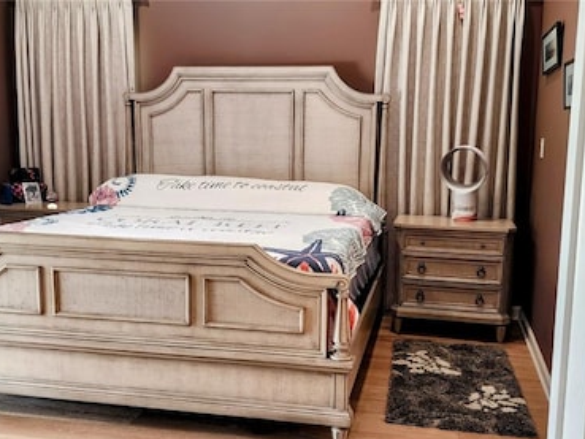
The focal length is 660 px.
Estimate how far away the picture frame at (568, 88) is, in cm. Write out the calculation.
Edge pixels: (568, 61), (567, 109)
Real size ≈ 21.5 cm
Size in the image = √((568 - 567)² + (109 - 61)²) = 48 px
Distance = focal length × real size / size in the image = 660 × 21.5 / 48 = 295.6 cm
